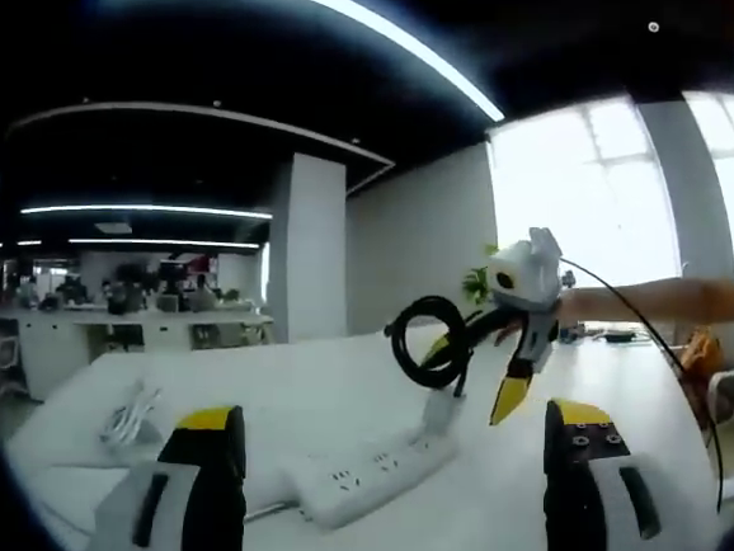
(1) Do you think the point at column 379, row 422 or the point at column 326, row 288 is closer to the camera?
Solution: The point at column 379, row 422.
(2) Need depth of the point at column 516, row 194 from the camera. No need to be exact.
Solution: Approximately 2.2 meters.
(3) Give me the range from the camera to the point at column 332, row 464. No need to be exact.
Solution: Approximately 0.2 meters.
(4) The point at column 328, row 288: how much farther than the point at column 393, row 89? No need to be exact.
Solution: Approximately 1.3 meters.
